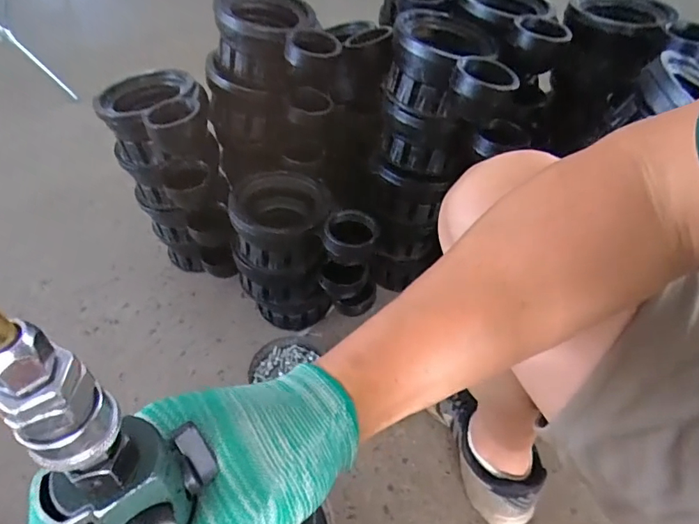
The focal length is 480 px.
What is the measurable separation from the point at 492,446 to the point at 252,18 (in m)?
0.72

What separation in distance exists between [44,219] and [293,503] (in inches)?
39.00

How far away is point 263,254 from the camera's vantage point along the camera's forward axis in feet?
2.25

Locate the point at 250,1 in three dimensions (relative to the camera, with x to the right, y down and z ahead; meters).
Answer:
(-0.153, -0.402, 0.739)

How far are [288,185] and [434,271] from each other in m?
0.47

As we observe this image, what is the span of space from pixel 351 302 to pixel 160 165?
13.91 inches

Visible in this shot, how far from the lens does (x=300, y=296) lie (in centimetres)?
75.9

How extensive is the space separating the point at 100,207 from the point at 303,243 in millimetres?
640

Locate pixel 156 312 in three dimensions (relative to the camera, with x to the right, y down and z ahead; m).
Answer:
(-0.354, 0.092, 0.880)

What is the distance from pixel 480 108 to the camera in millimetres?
570

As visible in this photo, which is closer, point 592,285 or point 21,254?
point 592,285

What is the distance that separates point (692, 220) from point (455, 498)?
55.3 cm

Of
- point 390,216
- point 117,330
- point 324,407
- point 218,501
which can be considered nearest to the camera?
point 218,501

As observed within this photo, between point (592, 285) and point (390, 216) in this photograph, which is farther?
point (390, 216)

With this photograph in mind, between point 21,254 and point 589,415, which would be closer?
point 589,415

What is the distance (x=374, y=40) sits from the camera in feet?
2.32

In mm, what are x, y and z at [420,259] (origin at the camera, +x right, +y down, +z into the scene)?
(124, -5, 835)

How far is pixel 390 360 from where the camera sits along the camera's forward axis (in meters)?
0.25

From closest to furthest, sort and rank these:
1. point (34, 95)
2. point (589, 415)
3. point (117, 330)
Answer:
point (589, 415) < point (117, 330) < point (34, 95)

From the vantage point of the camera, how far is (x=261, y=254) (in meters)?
0.69

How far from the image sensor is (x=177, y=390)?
0.78 meters

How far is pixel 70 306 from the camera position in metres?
0.87

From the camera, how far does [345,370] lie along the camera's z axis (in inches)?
9.79
